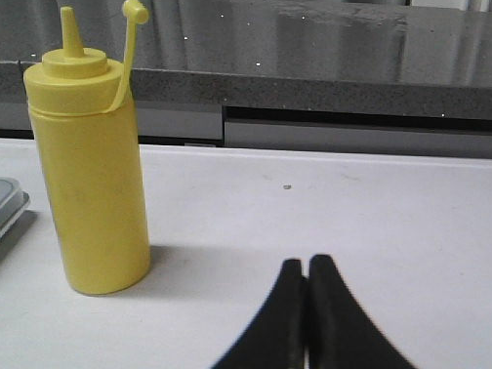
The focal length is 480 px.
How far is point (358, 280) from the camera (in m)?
0.392
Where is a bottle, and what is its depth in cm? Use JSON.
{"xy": [80, 102], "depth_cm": 29.6}
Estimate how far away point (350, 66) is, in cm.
60.9
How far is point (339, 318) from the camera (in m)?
0.084
